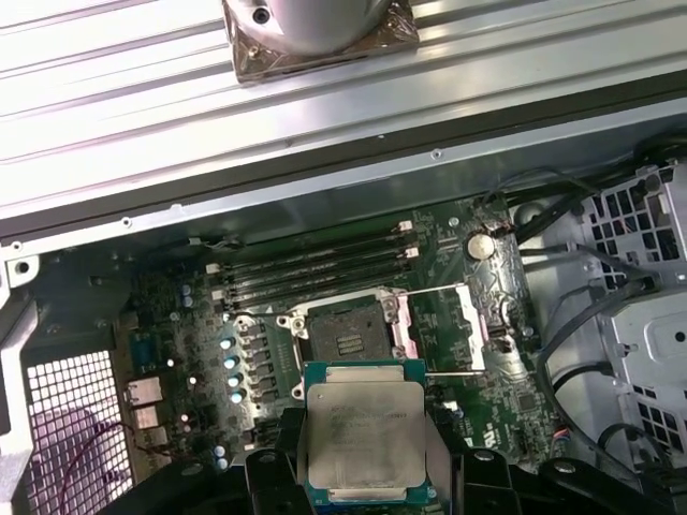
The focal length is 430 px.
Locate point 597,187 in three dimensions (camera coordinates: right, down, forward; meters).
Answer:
(0.193, -0.056, 0.317)

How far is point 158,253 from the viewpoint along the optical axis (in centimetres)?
28.8

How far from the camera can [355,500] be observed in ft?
0.505

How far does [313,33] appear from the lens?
333mm

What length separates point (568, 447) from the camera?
1.057ft

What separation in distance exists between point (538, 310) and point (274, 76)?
0.294 m

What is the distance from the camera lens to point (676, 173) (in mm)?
251

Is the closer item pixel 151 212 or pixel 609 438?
pixel 151 212

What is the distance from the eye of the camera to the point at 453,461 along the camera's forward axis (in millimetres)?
115

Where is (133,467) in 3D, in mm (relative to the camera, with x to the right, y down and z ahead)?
(-142, 140, 288)

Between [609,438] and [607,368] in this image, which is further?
[607,368]

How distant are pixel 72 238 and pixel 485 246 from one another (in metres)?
0.267

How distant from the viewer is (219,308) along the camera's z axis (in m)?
0.310

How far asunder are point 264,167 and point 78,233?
0.086 meters

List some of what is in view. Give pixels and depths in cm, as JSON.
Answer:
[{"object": "cpu", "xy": [365, 435], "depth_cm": 15.4}, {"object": "motherboard", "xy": [166, 311], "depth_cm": 33.0}]

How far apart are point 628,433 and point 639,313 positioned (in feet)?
0.480

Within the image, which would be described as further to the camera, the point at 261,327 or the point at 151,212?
the point at 261,327

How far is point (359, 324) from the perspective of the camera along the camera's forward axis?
0.323m
